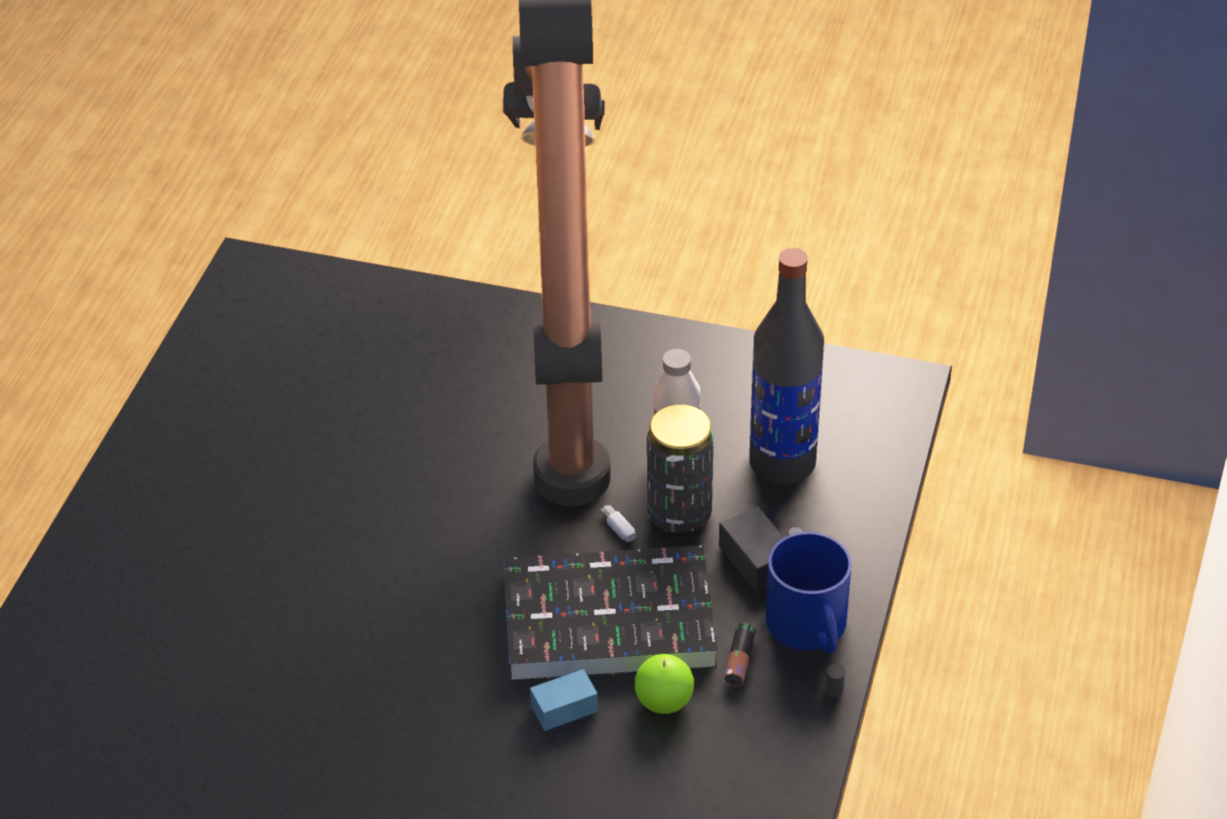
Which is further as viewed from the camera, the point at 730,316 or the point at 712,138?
the point at 712,138

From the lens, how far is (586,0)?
232.8cm

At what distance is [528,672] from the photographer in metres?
2.469

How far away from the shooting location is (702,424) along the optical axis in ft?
8.360

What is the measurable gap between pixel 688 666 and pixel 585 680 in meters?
0.116

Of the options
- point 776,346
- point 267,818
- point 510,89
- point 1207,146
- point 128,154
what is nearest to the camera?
point 267,818

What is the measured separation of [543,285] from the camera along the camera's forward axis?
2487mm

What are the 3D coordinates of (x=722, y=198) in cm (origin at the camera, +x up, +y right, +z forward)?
(38.2, 19.7, 432.6)

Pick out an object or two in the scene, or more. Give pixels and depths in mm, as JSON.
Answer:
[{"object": "cap", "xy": [835, 680], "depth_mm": 2434}, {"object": "block", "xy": [564, 699], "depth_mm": 2419}]

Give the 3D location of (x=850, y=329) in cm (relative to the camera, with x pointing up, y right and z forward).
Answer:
(13.6, 40.4, 407.1)

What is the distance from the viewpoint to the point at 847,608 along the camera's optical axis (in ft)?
8.216

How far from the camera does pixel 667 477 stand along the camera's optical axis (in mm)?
2555

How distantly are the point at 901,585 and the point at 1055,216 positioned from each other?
3.092 ft

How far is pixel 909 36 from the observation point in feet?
15.330

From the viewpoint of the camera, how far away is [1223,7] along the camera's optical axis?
3190 millimetres

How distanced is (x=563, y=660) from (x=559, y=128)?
54.2cm

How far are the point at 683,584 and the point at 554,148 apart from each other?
48.6cm

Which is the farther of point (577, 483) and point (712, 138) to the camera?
point (712, 138)
